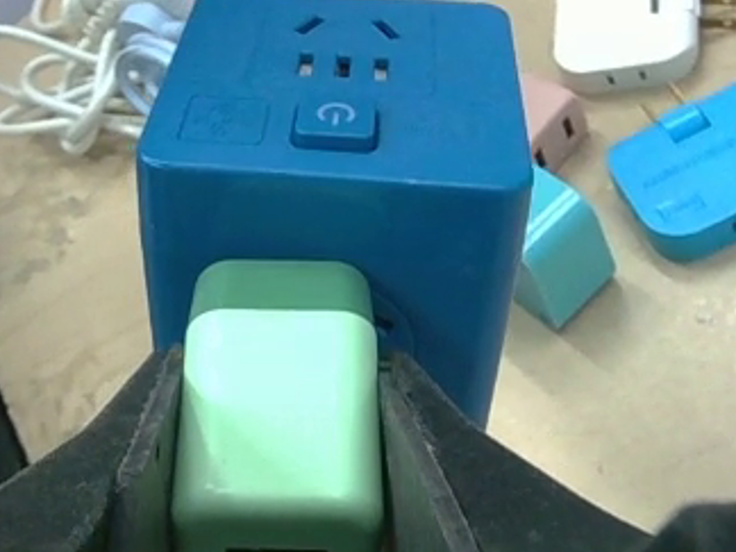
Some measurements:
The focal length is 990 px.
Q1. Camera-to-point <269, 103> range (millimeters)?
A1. 151

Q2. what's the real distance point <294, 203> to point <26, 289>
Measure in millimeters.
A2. 398

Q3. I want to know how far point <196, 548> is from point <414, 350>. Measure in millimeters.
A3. 52

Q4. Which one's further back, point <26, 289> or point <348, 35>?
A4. point <26, 289>

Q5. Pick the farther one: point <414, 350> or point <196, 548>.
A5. point <414, 350>

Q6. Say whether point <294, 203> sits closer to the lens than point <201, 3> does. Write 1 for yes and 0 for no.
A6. 1

